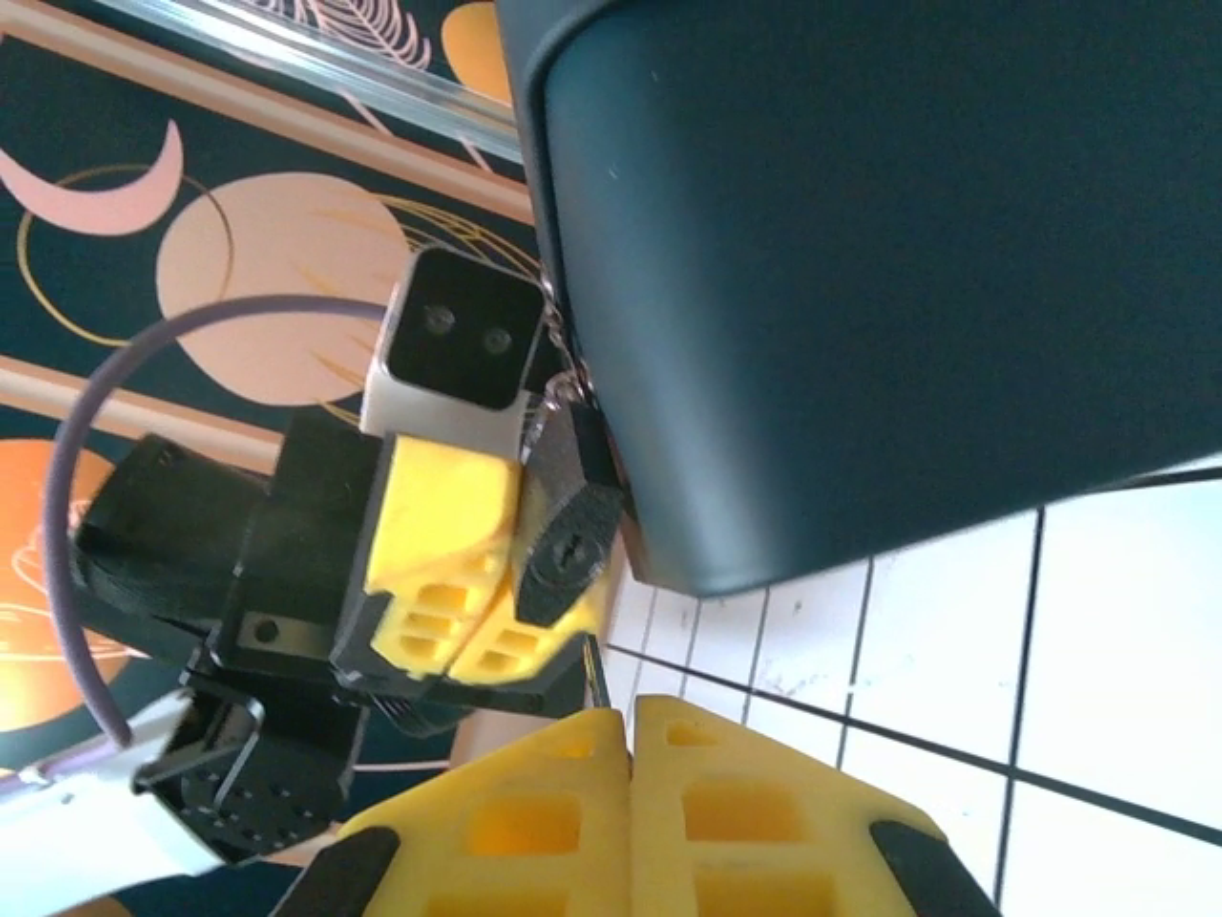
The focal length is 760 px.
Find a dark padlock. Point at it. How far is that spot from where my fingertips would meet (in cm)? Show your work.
Where the fingertips would meet: at (627, 745), depth ≈ 9.3 cm
Dark padlock: at (569, 511), depth ≈ 12.3 cm
Forward = object depth − fingertip depth = 12.3 − 9.3 = 3.0 cm
Right of the fingertips ≈ -0.9 cm
Down from the fingertips ≈ -2.7 cm
Total distance = √(forward² + right² + down²) = √(3.0² + (-0.9)² + (-2.7)²) = 4.1 cm
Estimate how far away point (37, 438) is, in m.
0.69
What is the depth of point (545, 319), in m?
0.23
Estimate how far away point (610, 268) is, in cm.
8.2
